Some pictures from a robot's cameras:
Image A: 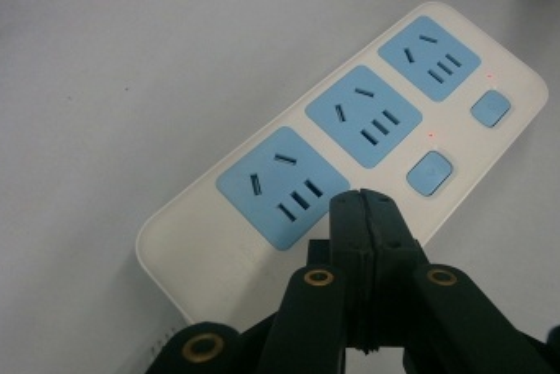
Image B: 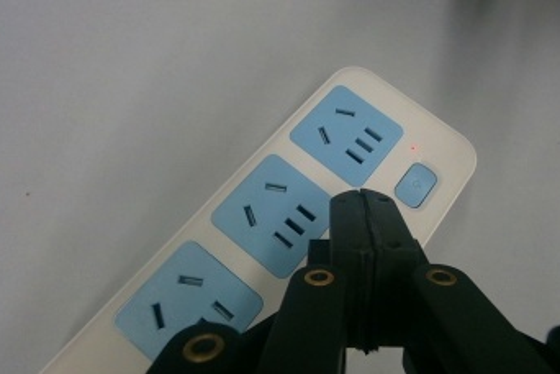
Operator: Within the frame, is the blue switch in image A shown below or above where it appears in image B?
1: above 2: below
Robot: 1
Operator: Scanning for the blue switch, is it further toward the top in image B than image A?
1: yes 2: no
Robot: 2
